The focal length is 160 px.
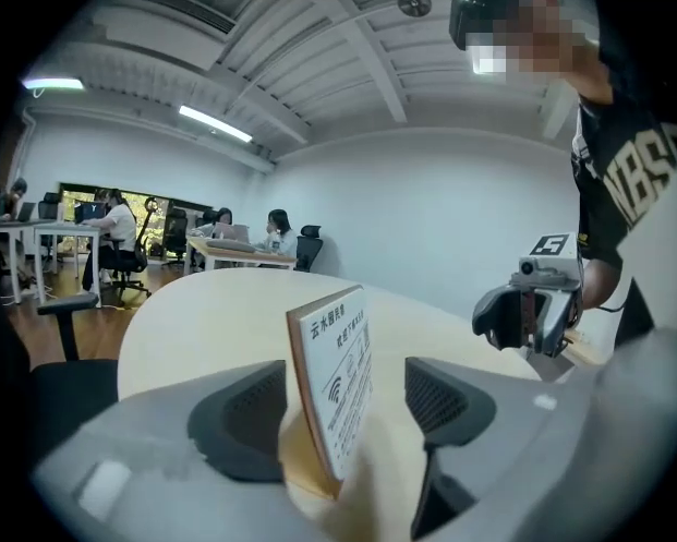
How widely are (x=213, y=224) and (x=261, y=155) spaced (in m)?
2.401

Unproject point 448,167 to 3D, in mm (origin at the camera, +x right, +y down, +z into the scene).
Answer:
(1131, -1096, 1366)

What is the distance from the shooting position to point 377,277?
1795mm

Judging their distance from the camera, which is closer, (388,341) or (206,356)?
(206,356)

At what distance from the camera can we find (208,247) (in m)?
0.936

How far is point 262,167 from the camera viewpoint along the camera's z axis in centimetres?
294.1

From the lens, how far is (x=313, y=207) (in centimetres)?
236.4

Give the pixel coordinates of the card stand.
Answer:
(334, 352)

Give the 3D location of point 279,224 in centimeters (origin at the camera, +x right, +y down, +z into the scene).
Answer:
(-57.9, -46.4, 155.6)

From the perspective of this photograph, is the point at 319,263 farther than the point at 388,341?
Yes

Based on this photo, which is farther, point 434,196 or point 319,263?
point 319,263

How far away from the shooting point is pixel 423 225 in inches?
60.32

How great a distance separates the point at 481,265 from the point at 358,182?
1676 millimetres

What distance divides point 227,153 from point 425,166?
3287 millimetres

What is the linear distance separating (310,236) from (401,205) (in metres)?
1.181

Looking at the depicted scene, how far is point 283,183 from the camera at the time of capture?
2.808m

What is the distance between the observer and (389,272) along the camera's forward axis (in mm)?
1721

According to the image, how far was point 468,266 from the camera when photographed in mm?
1287
